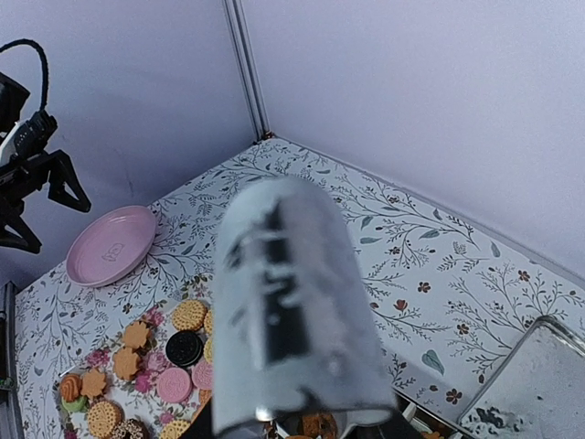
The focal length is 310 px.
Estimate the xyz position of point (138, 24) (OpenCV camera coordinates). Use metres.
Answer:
(-0.307, -0.384, 0.483)

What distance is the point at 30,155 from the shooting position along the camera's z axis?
0.836 feet

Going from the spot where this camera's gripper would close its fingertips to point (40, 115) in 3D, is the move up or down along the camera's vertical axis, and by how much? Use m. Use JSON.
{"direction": "up", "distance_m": 0.154}

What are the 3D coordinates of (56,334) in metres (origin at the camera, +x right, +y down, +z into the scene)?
(-0.382, 0.187, 0.377)

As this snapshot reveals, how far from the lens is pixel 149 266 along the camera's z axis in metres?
0.466

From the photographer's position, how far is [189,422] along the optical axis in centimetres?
6.2

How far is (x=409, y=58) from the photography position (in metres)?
0.382

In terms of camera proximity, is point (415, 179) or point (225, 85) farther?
point (225, 85)

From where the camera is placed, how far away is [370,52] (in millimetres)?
426

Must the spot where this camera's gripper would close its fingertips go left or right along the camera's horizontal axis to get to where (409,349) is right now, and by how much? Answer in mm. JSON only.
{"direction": "right", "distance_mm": 123}

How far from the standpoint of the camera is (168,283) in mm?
431

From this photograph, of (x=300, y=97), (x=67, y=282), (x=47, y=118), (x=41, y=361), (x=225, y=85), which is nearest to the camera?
(x=47, y=118)

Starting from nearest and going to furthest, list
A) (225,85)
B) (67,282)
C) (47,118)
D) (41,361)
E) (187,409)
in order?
(187,409) → (47,118) → (41,361) → (67,282) → (225,85)

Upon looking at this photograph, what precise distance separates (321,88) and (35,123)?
0.474m

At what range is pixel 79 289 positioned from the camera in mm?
448

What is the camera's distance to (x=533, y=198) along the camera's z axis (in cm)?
33.6

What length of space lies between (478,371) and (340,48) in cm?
50.1

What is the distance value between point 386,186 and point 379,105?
0.450 ft

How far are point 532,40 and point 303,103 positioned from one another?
1.485 ft

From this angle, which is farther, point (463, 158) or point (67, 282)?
point (67, 282)

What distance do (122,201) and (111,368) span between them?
1.347 feet

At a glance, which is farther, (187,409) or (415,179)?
(415,179)

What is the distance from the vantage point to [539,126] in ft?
0.933

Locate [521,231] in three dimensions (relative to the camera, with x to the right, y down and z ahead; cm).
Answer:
(33.4, 2.0, 37.3)

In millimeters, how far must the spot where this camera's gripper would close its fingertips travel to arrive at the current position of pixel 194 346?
281

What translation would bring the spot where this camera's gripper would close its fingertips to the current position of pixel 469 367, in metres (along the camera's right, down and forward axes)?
(0.184, 0.105, 0.174)

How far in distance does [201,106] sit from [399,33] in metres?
0.464
